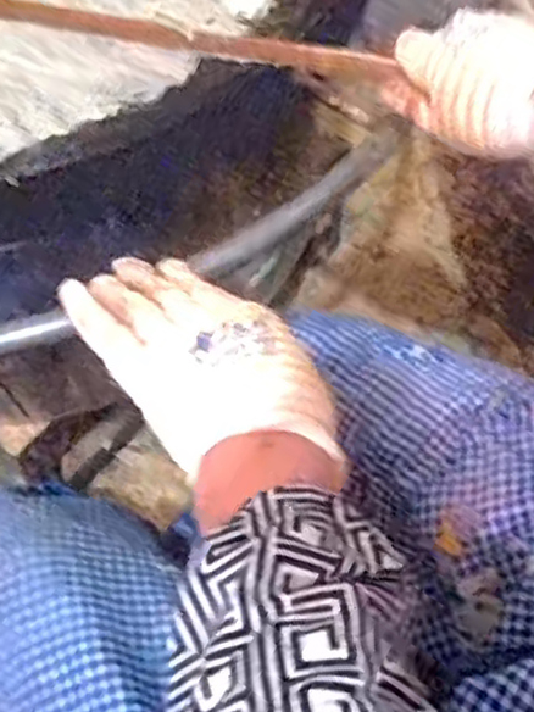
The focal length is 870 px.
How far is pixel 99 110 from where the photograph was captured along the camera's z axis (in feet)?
1.695

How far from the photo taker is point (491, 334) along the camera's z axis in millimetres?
1053

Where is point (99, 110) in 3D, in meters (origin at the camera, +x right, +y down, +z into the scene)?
(-0.101, -0.148, 0.517)

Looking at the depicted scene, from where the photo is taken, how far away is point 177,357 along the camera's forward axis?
1.345 ft

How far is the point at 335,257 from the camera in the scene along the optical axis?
108.7 cm

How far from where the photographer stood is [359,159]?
1.741 ft

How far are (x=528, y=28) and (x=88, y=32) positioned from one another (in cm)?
26.9

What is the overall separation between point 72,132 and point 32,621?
27.4 cm

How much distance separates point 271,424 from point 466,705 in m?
0.135

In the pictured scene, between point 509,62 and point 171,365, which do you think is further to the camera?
point 509,62

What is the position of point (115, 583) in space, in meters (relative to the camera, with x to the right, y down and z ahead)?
(-0.076, 0.114, 0.445)

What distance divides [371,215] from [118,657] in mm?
813

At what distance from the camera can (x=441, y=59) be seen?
472 mm

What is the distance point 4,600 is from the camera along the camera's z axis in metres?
0.434

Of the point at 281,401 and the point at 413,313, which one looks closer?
the point at 281,401

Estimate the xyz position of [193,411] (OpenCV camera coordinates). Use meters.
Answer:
(-0.033, 0.025, 0.397)

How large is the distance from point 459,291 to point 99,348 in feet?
2.384

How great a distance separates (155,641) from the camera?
416mm

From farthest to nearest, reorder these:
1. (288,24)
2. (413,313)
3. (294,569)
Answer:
(413,313) → (288,24) → (294,569)

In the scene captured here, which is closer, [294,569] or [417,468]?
[294,569]

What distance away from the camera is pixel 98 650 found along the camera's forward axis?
1.322ft

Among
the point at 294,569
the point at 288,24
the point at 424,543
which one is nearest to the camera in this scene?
the point at 294,569

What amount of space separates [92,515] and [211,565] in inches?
7.01
